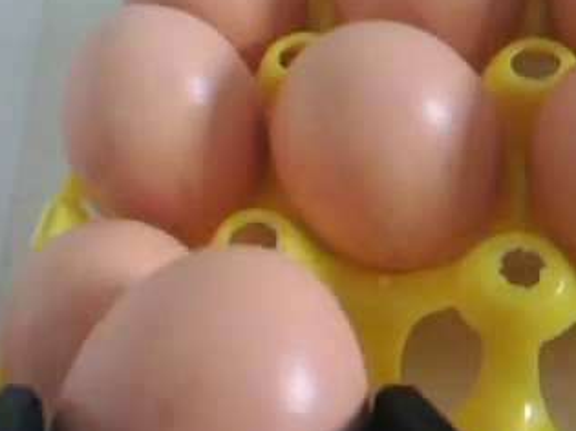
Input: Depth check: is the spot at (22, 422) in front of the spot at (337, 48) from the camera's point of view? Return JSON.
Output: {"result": true}
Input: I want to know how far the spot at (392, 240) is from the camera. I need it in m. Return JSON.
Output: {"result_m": 0.173}
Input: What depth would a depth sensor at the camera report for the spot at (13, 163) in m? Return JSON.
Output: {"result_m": 0.252}
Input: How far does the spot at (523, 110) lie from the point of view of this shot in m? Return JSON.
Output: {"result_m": 0.183}
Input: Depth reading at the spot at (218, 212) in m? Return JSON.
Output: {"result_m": 0.184}
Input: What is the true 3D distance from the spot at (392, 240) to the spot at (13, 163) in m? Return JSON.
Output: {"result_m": 0.127}
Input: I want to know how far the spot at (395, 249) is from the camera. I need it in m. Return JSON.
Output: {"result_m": 0.174}
